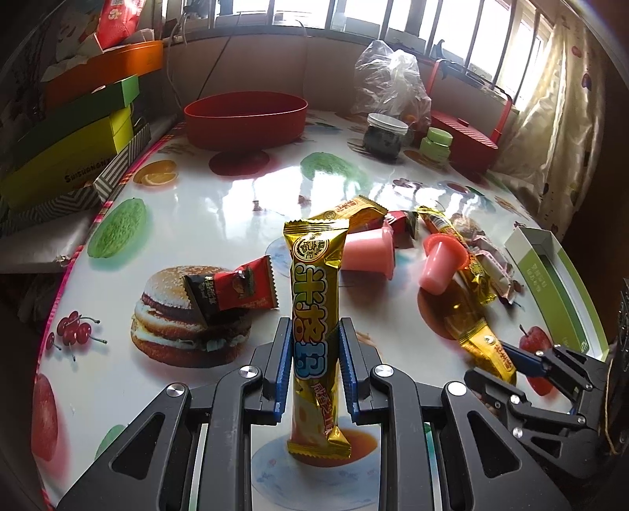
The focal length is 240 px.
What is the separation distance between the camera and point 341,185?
282 millimetres

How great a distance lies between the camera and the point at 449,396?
0.06 meters

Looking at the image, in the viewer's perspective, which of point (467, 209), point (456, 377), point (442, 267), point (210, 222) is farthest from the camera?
point (467, 209)

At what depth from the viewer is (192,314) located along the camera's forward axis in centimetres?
15.6

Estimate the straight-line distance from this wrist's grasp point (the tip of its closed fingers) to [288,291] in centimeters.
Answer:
5.6

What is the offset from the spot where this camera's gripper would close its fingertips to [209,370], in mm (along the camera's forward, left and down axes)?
(5, 66, 33)

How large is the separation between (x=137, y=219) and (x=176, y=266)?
0.298 ft

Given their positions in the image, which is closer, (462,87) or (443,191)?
(443,191)

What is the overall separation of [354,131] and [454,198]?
23.9 centimetres

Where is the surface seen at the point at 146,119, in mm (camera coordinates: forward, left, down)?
(385, 386, -337)

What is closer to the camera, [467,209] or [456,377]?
[456,377]

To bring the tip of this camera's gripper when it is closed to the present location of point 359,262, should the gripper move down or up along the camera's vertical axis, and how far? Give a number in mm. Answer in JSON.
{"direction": "up", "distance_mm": 36}

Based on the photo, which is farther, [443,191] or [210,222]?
[443,191]

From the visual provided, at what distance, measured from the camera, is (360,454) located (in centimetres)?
11.3

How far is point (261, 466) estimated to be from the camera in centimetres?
10.2

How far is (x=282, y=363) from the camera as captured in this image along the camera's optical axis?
0.09m

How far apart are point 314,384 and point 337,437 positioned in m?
0.03

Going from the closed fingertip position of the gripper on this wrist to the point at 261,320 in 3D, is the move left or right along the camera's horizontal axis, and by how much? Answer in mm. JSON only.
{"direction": "left", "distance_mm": 35}

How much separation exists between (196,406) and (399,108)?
52.3 centimetres

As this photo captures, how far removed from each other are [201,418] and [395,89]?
519 millimetres

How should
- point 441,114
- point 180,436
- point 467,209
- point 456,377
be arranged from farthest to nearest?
point 441,114, point 467,209, point 456,377, point 180,436

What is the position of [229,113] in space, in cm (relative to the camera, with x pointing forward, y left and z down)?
(41.2, 17.2, -31.4)

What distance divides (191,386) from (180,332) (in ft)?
0.13

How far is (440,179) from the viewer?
35.2 centimetres

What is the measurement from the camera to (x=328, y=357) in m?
0.10

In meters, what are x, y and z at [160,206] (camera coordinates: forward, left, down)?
(0.222, 0.167, -0.064)

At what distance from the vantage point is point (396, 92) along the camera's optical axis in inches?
13.98
